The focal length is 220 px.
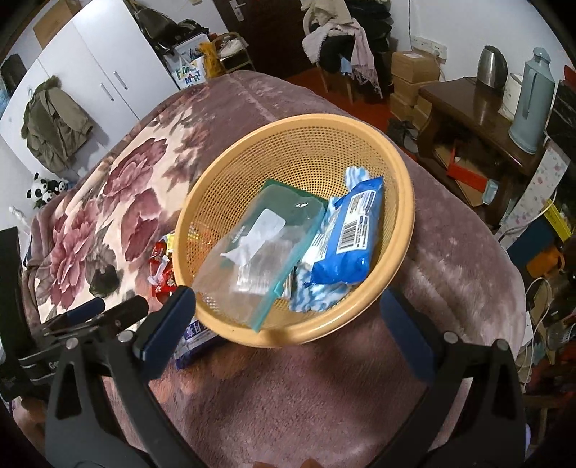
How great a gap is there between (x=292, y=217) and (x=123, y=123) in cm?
174.3

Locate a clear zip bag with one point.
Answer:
(259,248)

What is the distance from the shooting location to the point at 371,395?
0.157 meters

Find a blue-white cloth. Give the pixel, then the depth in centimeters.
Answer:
(310, 299), 24.4 centimeters

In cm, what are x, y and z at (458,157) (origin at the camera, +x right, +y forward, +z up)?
(77.0, 72.6, 32.4)

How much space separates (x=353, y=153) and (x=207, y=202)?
20.4cm

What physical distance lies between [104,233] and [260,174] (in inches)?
22.44

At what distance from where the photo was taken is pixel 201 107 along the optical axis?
2.364ft

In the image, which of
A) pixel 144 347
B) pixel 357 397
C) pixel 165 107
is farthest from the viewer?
pixel 165 107

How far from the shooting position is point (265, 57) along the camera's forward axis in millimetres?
1650

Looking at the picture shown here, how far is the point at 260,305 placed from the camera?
0.177 m

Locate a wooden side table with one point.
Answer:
(479, 112)

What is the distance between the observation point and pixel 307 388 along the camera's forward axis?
0.182m

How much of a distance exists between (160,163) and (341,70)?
3.884 ft

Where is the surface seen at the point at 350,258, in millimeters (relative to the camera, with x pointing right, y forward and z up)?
(50, 166, -22)

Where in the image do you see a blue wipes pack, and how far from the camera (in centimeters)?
(346, 241), 17.8 centimeters

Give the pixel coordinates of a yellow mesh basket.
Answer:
[403, 180]

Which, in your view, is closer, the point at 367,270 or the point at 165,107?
the point at 367,270

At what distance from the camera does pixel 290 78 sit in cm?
189.6

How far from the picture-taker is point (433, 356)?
0.183 ft

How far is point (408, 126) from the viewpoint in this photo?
40.87 inches

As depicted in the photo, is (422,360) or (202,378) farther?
(202,378)
